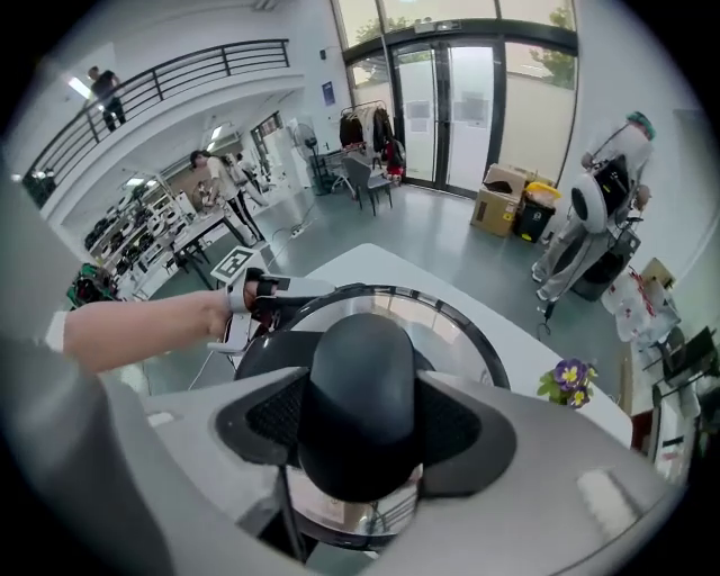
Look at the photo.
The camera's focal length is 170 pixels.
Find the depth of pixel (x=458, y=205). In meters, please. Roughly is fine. 2.26 meters
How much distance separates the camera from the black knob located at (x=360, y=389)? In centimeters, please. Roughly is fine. 6 centimeters
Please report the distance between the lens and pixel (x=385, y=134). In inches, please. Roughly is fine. 86 inches
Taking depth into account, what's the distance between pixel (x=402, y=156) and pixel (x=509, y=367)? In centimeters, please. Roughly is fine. 316 centimeters
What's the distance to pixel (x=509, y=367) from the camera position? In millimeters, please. 290 millimeters
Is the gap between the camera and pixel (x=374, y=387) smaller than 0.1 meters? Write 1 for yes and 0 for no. 1
